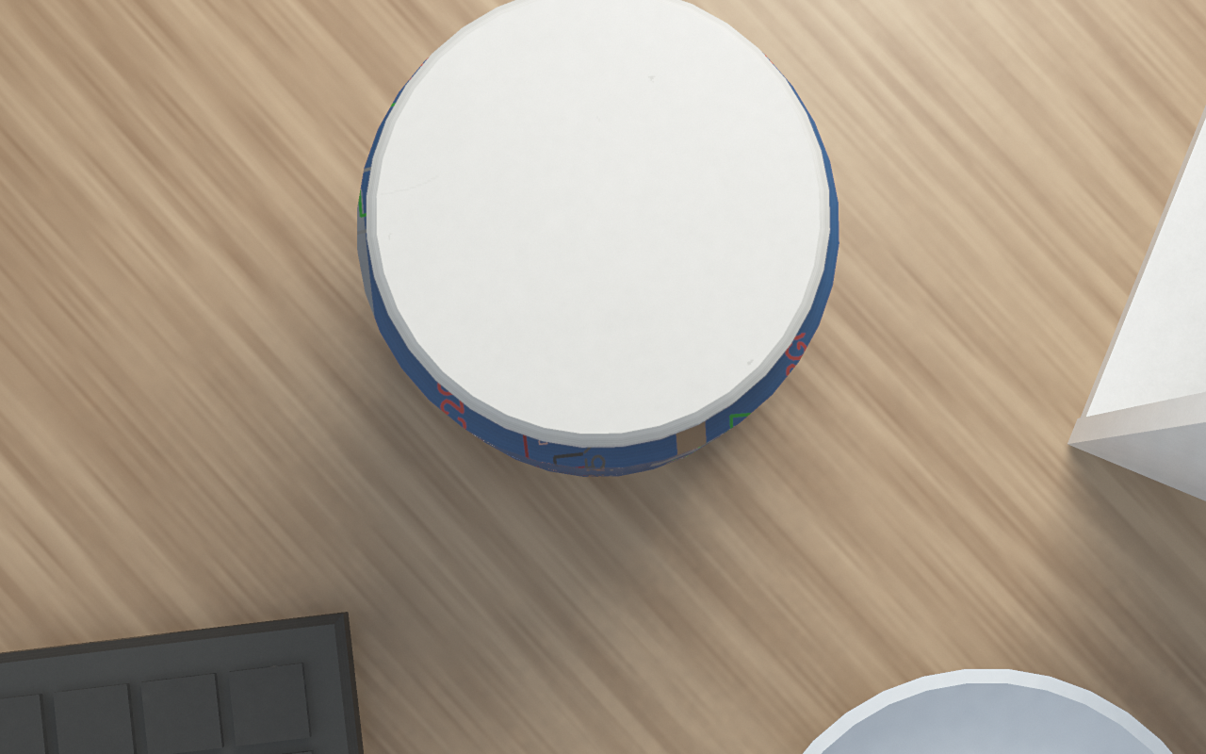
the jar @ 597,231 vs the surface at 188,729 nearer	The jar @ 597,231
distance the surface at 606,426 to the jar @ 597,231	1.4 inches
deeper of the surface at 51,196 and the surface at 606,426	The surface at 51,196
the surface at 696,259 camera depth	15.8 inches
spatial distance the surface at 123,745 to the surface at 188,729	0.6 inches
